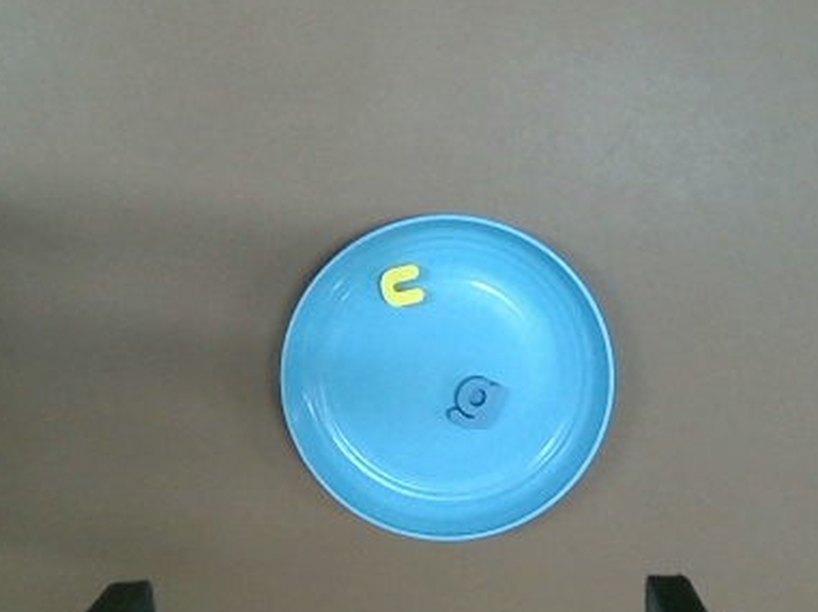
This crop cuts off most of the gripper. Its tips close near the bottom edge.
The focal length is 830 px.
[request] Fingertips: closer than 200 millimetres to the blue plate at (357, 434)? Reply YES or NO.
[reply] NO
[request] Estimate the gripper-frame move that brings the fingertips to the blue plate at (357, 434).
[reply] 48 millimetres to the left / 71 millimetres down / 343 millimetres forward
